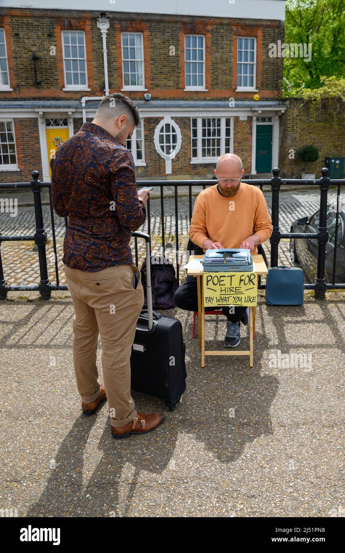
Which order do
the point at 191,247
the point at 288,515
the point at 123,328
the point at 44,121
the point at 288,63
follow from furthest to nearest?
the point at 288,63, the point at 44,121, the point at 191,247, the point at 123,328, the point at 288,515

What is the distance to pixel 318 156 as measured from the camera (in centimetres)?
2362

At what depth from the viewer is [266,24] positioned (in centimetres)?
2267

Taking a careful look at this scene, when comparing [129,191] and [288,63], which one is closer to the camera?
[129,191]

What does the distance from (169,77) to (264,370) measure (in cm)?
2051

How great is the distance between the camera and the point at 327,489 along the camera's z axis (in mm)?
2682

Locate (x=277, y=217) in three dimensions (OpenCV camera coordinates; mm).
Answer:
(1226, -694, 5586)

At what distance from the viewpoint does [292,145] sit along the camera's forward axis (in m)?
23.8

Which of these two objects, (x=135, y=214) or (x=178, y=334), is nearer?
(x=135, y=214)

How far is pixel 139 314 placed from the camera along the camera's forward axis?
3.16 meters

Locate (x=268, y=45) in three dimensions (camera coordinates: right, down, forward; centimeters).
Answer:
(460, -1107, 2298)

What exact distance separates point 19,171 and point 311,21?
73.4ft

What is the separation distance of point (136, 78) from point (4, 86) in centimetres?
581

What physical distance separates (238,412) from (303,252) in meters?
5.80

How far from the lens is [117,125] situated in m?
2.85

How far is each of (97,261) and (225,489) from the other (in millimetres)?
1504

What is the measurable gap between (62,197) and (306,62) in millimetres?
34603

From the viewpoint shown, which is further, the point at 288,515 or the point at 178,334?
the point at 178,334

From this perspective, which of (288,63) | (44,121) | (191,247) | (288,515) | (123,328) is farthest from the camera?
(288,63)

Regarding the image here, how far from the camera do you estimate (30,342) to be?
4.75m

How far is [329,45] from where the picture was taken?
31.7 m

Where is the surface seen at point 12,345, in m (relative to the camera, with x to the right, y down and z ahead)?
(-1.57, 0.68, 4.70)

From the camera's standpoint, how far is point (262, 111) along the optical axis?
77.2ft
